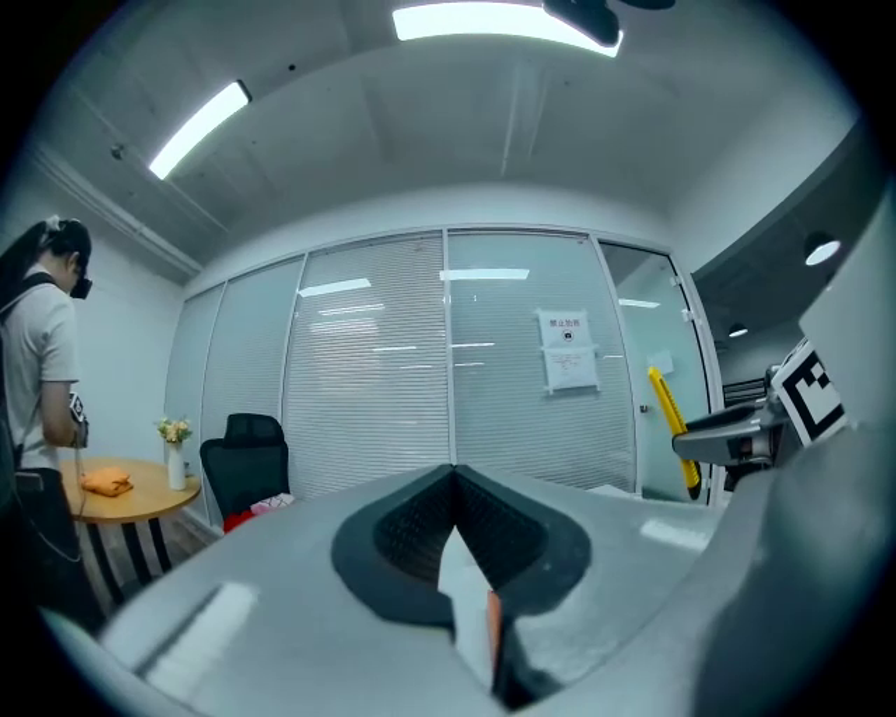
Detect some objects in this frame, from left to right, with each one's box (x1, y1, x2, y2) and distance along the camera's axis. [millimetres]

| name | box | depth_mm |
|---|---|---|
| white paper sign | [538, 311, 594, 349] | 1122 |
| white paper sign | [545, 347, 599, 391] | 1077 |

